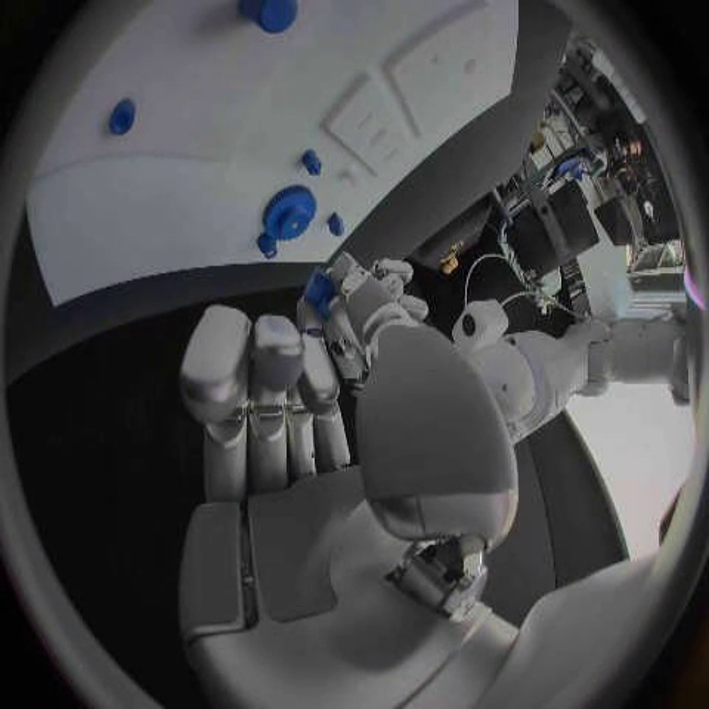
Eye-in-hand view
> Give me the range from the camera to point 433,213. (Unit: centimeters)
42.7 cm
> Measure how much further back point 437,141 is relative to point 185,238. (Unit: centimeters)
6.0 cm
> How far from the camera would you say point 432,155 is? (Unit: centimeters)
22.3 cm
